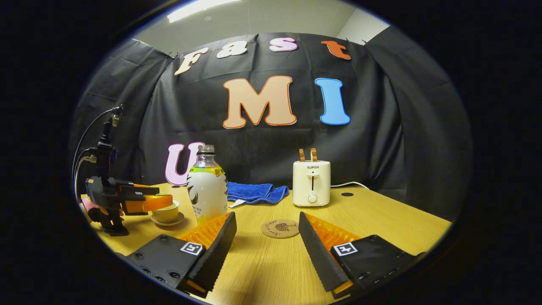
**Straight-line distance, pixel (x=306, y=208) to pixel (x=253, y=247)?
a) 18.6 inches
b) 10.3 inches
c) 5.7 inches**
b

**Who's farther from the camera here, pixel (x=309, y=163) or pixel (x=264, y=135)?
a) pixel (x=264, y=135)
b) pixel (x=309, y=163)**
a

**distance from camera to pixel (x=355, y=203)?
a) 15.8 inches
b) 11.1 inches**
a

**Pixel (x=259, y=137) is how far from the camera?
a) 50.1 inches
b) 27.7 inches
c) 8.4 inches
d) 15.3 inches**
b

